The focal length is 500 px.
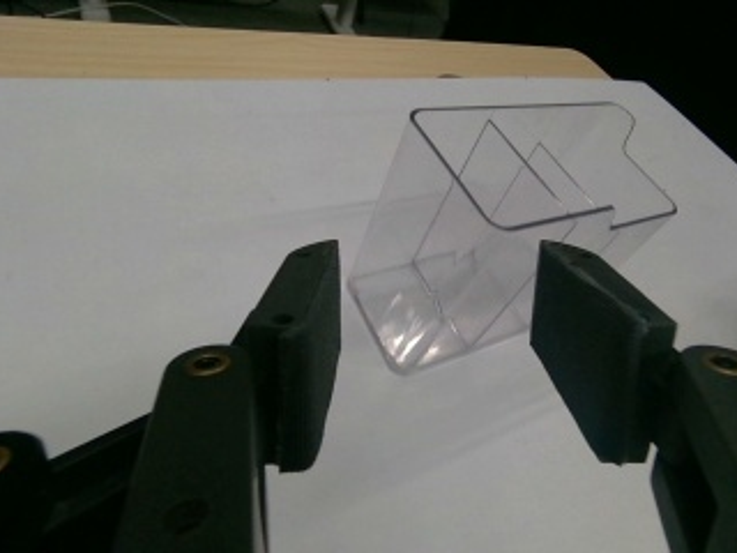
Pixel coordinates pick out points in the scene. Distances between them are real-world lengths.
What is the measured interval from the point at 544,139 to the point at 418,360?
120mm

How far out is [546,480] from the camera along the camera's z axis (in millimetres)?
213

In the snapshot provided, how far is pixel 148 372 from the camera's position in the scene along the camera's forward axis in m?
0.198

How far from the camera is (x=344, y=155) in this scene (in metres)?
0.316

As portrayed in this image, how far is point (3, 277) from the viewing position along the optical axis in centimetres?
21.0

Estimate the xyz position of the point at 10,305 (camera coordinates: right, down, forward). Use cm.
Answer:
(-13.9, 1.1, 20.3)

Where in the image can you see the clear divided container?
(505, 243)

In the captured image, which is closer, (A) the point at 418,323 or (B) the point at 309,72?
(A) the point at 418,323

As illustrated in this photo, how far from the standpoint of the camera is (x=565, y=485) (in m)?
0.214

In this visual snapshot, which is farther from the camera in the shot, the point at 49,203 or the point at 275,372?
the point at 49,203

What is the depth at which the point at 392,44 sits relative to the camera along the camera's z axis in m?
0.466

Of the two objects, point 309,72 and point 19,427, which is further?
point 309,72

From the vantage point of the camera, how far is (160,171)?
0.268m

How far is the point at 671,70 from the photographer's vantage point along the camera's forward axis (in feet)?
2.980

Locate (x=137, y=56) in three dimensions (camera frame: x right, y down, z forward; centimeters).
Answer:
(-15.9, -15.2, 35.4)

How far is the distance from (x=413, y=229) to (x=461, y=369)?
80mm

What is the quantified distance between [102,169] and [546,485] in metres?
0.260

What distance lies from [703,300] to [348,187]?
0.254 m
